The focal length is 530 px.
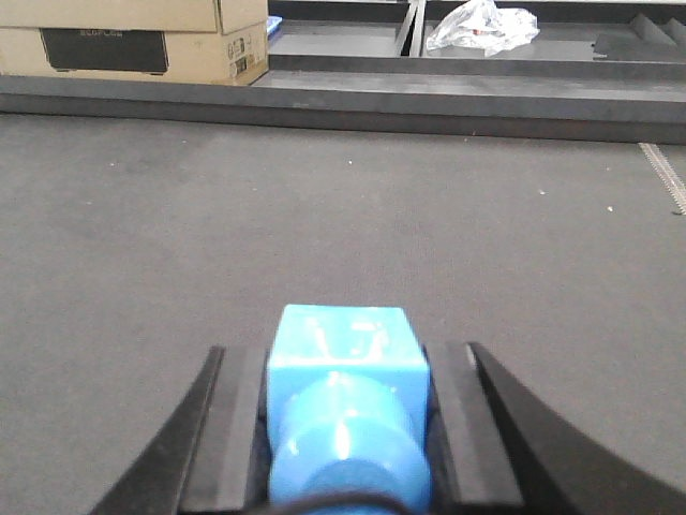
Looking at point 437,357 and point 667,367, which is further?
point 667,367

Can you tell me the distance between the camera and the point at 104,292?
2.141ft

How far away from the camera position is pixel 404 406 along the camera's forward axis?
0.314 ft

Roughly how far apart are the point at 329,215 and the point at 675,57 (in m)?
1.201

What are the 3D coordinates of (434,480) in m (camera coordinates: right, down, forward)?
(0.015, 0.039, 0.087)

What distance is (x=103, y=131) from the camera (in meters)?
1.009

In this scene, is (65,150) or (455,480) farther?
(65,150)

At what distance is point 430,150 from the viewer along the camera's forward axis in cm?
92.6

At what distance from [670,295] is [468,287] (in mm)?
233

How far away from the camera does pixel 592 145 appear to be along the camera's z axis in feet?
3.044

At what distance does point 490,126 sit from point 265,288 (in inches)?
20.89

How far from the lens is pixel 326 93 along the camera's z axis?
37.63 inches

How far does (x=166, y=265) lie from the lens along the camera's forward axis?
69.3 centimetres

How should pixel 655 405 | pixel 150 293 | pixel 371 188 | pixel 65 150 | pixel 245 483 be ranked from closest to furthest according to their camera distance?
1. pixel 245 483
2. pixel 655 405
3. pixel 150 293
4. pixel 371 188
5. pixel 65 150

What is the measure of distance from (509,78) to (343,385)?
116.8cm

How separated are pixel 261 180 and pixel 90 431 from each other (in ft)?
1.527

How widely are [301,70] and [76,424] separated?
2.981 feet

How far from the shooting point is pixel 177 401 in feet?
1.711

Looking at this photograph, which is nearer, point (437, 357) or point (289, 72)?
point (437, 357)

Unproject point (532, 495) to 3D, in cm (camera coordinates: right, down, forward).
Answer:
(2.6, 3.5, 7.3)

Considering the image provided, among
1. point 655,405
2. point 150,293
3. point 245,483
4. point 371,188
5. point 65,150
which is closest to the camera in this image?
point 245,483

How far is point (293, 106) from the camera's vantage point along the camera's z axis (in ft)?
3.207

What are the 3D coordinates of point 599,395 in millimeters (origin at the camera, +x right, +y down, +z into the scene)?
(251, 151, 521)
